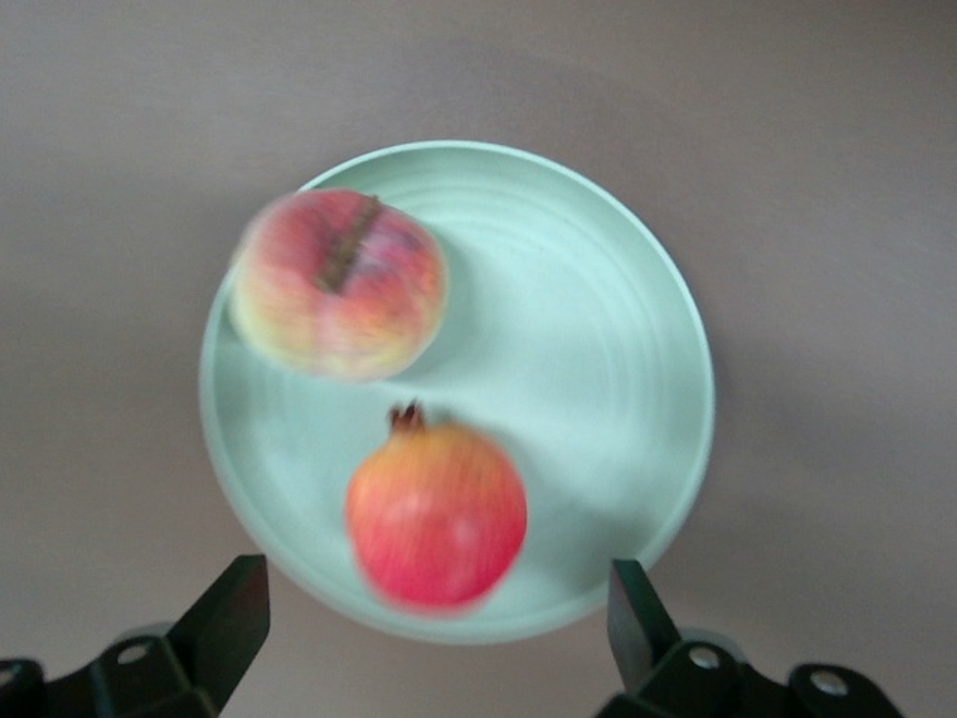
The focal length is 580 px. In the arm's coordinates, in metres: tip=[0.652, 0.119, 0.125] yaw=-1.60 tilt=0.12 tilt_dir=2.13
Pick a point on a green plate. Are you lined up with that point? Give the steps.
Green plate: at (645, 374)
Spot straight below the gripper: (476, 459)
Offset right in the image ≈ 0.075 m
Offset up in the image ≈ 0.034 m
Image right, in the arm's axes = (cos(yaw), sin(yaw)) = (cos(-1.60), sin(-1.60)) = (-0.029, -1.000)
Image up, in the arm's axes = (-sin(yaw), cos(yaw)) = (1.000, -0.029)
Move = offset right * image right + offset up * image up = 0.075 * (-0.029, -1.000) + 0.034 * (1.000, -0.029) = (0.032, -0.076) m
Goal = tip + move = (0.652, 0.119) + (0.032, -0.076) = (0.684, 0.043) m
Distance to move = sqrt(0.032^2 + (-0.076)^2) = 0.082 m
Lined up (within 0.02 m)? 0.082 >= 0.02, so no
